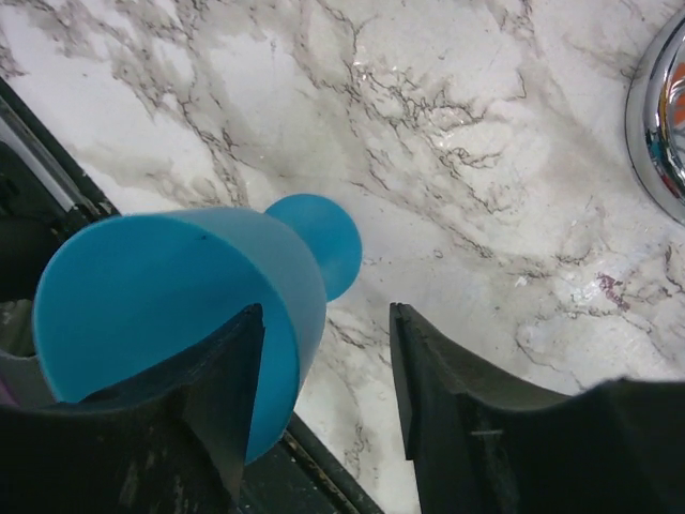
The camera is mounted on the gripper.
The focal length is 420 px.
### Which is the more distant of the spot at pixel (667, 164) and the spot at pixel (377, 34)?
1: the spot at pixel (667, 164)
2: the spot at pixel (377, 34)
2: the spot at pixel (377, 34)

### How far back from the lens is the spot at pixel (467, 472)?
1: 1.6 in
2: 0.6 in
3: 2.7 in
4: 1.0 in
3: 2.7 in

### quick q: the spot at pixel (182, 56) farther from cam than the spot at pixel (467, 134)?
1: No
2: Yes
2: Yes

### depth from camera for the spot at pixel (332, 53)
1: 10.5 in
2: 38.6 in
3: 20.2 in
1: 10.5 in

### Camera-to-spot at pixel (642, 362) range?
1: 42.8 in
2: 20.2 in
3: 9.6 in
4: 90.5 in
3: 9.6 in

